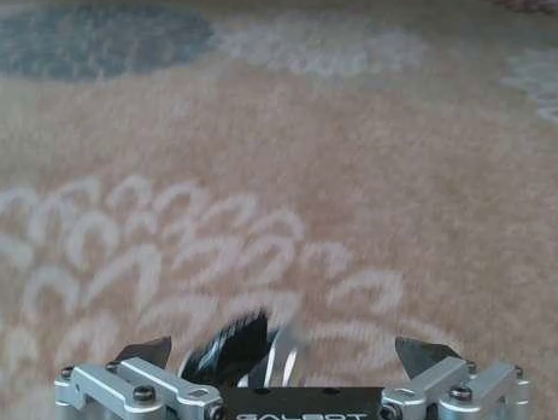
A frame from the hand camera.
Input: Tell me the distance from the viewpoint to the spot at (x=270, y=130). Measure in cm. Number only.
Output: 49.4
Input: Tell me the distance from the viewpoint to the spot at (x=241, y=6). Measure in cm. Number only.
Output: 89.7
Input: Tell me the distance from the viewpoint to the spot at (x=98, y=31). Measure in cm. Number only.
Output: 73.4
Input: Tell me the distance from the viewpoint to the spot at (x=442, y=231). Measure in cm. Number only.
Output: 37.2
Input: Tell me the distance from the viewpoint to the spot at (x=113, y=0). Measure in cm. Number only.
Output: 88.4
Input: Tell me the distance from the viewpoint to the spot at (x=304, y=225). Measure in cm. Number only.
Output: 36.7
